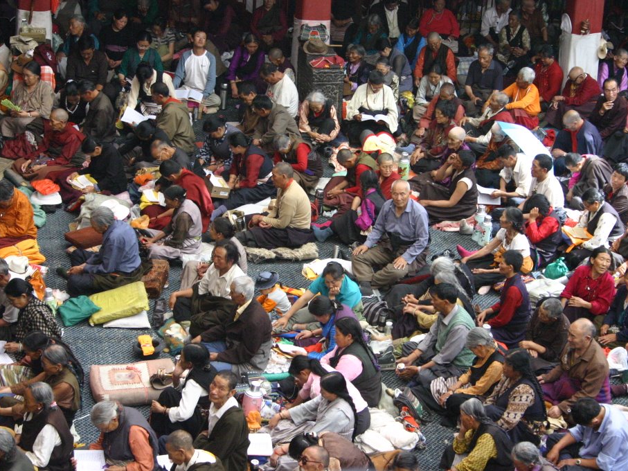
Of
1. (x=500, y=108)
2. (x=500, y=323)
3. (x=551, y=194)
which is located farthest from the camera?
(x=500, y=108)

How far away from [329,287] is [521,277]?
2.01 meters

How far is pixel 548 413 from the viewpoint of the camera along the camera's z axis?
334 inches

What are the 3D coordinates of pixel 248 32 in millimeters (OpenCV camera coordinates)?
(-919, -2860, 15032)

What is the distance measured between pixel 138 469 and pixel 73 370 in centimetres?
137

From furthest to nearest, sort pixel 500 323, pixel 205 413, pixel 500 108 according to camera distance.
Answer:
pixel 500 108 → pixel 500 323 → pixel 205 413

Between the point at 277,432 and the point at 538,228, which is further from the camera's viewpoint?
the point at 538,228

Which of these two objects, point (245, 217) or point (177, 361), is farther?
point (245, 217)

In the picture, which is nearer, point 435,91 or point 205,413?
point 205,413

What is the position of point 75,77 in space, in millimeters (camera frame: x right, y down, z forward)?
(-3065, -2030, 13638)

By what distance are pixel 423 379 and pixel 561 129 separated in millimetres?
6035

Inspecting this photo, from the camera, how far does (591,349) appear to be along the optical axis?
854cm

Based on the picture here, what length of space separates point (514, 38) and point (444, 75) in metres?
1.53

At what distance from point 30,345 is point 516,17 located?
9447 mm

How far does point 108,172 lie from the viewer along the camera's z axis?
11.7 meters

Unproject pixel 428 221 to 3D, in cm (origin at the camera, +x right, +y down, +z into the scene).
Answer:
(127, -16, 1179)

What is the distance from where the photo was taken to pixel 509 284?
30.9 ft

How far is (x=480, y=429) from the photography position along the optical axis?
7.68m

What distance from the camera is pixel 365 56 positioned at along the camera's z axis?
48.5ft

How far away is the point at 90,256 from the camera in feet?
34.3

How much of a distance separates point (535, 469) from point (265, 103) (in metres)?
6.21

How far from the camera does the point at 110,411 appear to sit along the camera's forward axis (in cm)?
731

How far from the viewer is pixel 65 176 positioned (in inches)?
469
